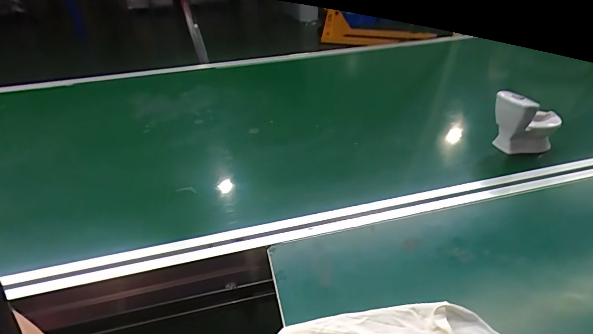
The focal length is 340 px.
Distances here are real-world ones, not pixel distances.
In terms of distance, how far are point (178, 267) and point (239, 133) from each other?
1.375 ft

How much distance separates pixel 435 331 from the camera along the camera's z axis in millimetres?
315

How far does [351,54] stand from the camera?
3.879 ft

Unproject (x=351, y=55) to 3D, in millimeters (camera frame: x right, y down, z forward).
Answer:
(192, -393, 1188)

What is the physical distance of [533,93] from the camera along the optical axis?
1.525 m

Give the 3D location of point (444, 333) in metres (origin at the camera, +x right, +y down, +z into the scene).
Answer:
(0.136, 0.152, 0.309)

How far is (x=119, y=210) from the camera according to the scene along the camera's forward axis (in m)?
1.006

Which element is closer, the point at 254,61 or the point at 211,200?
the point at 211,200

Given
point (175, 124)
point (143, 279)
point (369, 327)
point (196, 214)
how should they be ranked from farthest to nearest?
point (196, 214) → point (175, 124) → point (143, 279) → point (369, 327)

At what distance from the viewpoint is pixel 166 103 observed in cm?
81.7

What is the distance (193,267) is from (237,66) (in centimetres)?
80.0

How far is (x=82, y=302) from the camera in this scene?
0.391 metres

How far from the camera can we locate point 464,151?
1927 mm

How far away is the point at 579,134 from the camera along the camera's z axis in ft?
4.940

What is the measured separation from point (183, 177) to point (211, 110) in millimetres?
241

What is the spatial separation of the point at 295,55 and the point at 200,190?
51.6 centimetres

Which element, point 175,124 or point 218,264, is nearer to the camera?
point 218,264

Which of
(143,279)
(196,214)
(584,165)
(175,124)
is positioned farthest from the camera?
(196,214)

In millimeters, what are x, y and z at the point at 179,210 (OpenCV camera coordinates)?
(-345, 129, 995)

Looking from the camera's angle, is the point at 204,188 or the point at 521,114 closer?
the point at 521,114

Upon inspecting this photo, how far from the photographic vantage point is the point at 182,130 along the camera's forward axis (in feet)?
2.616

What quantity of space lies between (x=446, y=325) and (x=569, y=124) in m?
1.583

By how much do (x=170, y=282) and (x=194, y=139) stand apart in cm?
45.3
